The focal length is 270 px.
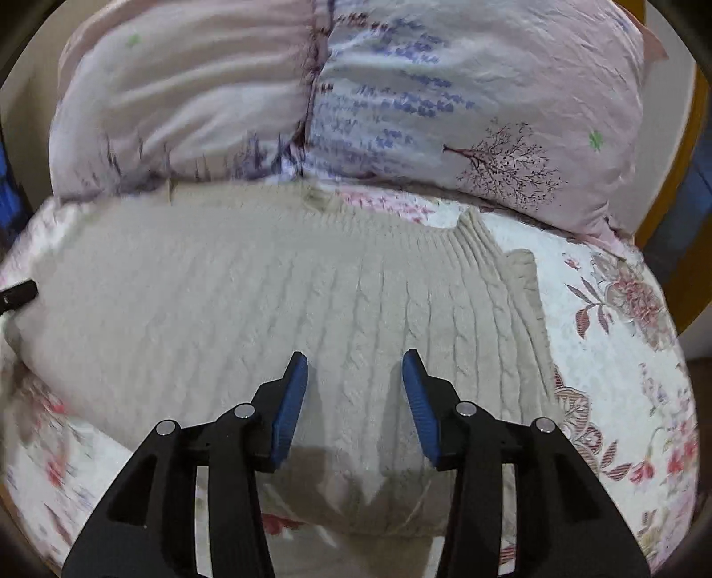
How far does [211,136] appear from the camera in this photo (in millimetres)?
221

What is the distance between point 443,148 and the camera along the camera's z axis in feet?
0.773

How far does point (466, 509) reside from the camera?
0.136 ft

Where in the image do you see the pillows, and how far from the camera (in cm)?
[400, 98], 20.9 cm

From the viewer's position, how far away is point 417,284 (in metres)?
0.166

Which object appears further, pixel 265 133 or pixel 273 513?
pixel 265 133

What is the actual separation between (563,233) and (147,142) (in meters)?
0.531

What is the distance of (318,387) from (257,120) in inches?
10.19

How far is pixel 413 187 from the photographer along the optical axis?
0.288m

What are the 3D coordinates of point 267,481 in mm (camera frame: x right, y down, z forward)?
(-37, 79, 89)

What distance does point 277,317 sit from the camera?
14.2 cm

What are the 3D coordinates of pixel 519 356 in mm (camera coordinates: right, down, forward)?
(92, 37, 130)

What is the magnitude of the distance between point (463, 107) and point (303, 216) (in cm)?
18.3

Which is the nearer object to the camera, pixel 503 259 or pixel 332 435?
pixel 332 435

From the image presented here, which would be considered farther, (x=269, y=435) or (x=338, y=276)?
(x=338, y=276)

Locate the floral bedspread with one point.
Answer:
(623, 364)

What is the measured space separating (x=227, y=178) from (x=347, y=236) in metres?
0.173

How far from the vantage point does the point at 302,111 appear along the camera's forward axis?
250 mm

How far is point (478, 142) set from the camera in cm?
22.2
